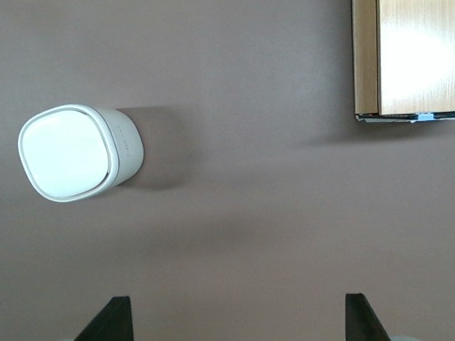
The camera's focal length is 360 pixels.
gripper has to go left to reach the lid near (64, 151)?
Yes
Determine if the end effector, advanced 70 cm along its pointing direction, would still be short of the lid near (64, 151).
No
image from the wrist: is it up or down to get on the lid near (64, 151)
Judging by the wrist camera, the tool tip reaches alignment with the lid near (64, 151) by moving up.
